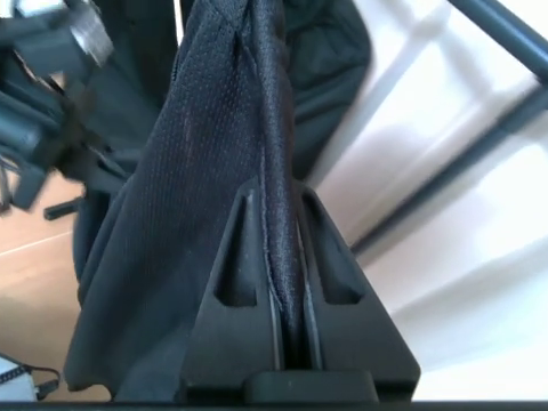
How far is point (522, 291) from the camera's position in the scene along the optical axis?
60.9cm

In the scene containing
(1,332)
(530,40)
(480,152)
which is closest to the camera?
(530,40)

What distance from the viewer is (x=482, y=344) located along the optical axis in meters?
0.683

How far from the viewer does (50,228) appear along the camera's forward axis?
3.624 ft

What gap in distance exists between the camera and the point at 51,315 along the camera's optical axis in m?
0.986

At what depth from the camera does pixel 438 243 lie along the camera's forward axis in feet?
2.234

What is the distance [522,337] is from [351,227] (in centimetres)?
34.1

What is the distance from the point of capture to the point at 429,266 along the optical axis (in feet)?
2.338

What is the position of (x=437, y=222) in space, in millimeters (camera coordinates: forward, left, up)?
(660, -282, -28)

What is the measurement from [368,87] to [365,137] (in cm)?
8.8

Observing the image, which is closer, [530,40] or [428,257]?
[530,40]

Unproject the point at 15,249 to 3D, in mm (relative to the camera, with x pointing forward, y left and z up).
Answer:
(1030, 766, -130)

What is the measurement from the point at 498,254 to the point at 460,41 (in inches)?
13.14

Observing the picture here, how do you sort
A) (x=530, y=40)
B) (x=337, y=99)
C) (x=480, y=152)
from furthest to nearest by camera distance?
(x=337, y=99) > (x=480, y=152) > (x=530, y=40)

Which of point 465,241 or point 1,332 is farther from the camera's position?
point 1,332

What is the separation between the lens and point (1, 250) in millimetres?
1011

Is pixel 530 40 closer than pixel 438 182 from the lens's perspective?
Yes

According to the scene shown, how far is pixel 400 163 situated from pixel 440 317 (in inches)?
12.67

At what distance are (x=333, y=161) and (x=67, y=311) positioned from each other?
851 mm

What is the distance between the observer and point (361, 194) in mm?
741

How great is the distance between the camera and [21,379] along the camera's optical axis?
2.409 ft

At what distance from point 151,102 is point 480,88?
1.745ft

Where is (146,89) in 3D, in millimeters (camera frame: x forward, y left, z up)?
(655, 233, 213)
